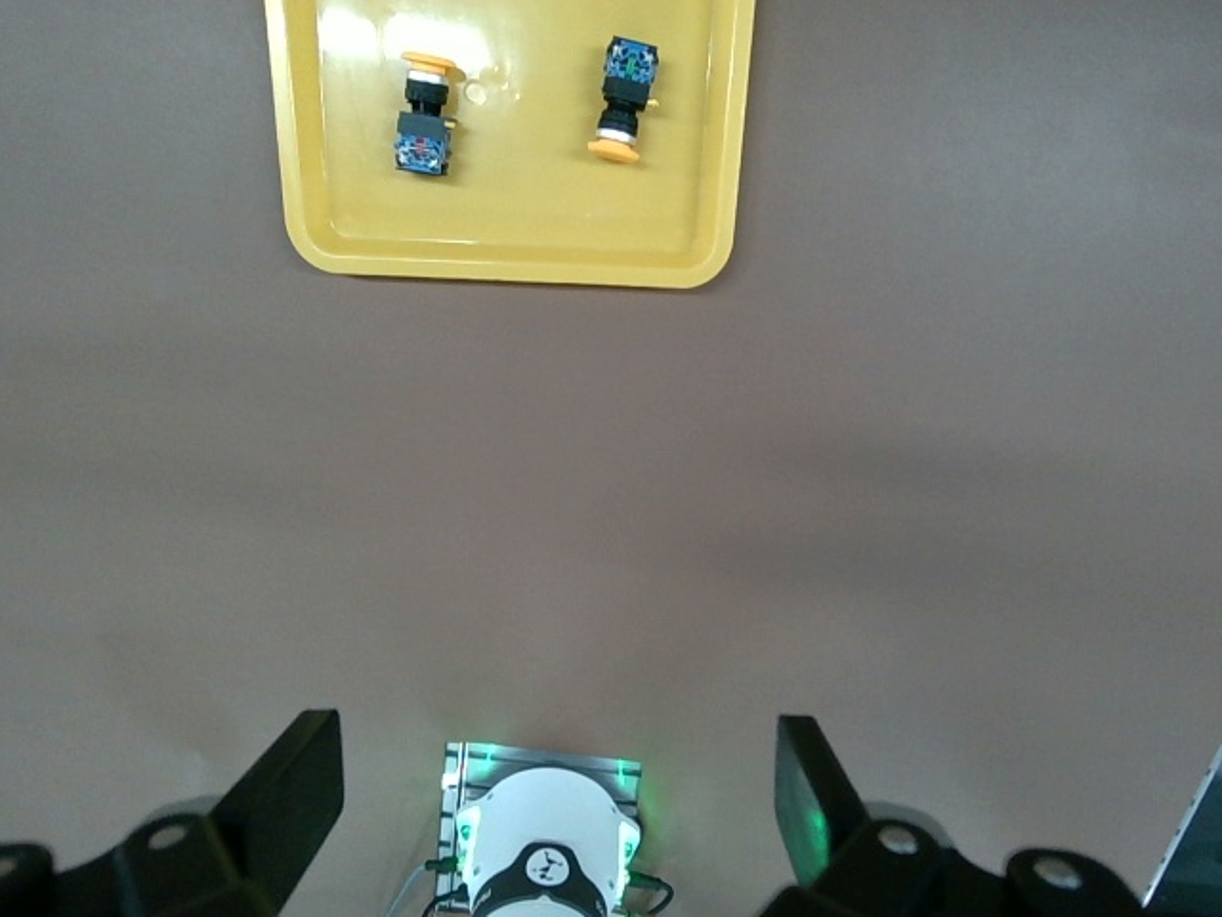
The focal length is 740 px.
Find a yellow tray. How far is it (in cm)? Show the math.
Position in the image: (527, 209)
Opposite edges: (279, 143), (741, 143)
Apparent size = 741 - 279 = 462 px
Actual size ≈ 33.5 cm
Distance = focal length * actual size / apparent size = 740 * 33.5 / 462 = 53.7 cm
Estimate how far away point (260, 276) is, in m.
0.584
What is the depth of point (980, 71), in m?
0.540
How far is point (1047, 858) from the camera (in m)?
0.100
